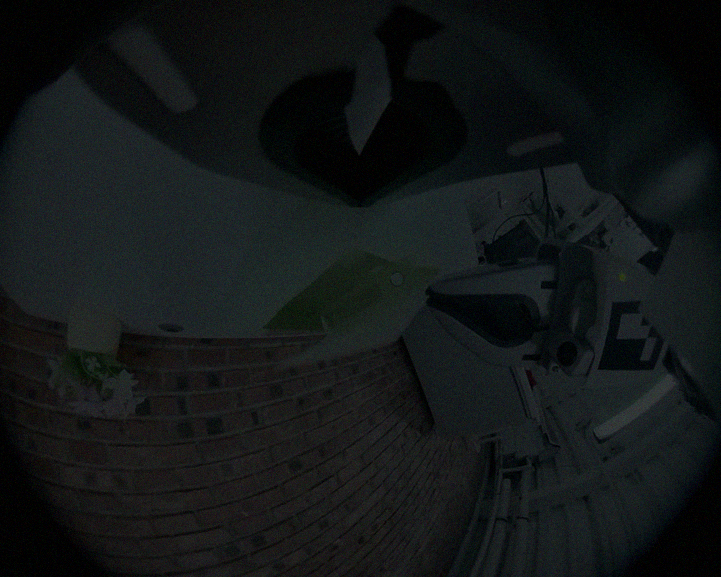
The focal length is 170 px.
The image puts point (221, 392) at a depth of 13.1in.
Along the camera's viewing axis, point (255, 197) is 5.4in out.
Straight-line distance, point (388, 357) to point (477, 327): 35.3in.
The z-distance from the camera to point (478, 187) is 45.1in.
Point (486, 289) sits 4.2in from the camera.
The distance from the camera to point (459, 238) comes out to 13.0in.
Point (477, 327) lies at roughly 4.8in from the camera.
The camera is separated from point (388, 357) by 36.9in.
